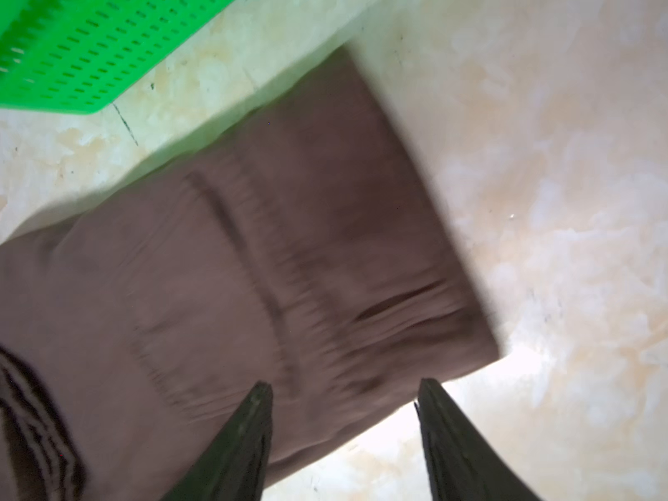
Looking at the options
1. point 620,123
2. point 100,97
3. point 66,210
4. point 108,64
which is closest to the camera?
point 620,123

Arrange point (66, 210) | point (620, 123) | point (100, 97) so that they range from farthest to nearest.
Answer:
point (66, 210) > point (100, 97) > point (620, 123)

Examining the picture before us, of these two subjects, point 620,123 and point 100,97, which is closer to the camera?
point 620,123

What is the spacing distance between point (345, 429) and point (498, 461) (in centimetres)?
13.2

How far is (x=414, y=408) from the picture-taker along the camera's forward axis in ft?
0.56

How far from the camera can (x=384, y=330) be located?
160mm

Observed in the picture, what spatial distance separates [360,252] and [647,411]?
164 millimetres

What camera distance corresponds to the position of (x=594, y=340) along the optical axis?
0.470ft

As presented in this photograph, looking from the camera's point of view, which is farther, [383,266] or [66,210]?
[66,210]

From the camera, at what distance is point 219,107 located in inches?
7.51

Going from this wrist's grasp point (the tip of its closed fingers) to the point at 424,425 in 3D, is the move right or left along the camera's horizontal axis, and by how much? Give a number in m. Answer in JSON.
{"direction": "right", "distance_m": 0.027}

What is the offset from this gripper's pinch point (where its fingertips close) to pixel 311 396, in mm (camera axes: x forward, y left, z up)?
(77, 16, -33)

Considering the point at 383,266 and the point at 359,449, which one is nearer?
the point at 383,266

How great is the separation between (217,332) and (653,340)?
0.24 meters

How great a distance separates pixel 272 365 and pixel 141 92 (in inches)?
8.10

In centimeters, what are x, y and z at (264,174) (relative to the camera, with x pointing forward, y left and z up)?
(15.7, 3.8, 4.0)

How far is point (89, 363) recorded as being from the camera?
0.704 ft

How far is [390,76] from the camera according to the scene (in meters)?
0.16

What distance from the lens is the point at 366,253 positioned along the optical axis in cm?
15.7

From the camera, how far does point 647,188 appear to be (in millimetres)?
132

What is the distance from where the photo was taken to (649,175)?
131 millimetres

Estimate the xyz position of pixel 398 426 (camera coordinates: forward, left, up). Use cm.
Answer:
(17.6, -4.1, -10.3)

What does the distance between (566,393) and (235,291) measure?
0.628ft

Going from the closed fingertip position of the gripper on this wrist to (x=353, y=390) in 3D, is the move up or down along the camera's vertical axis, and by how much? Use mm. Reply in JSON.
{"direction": "down", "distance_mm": 27}

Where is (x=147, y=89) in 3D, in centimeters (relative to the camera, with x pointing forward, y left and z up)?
(20.6, 13.6, 11.0)

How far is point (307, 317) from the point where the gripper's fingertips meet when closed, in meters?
0.07

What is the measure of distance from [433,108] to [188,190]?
14.8cm
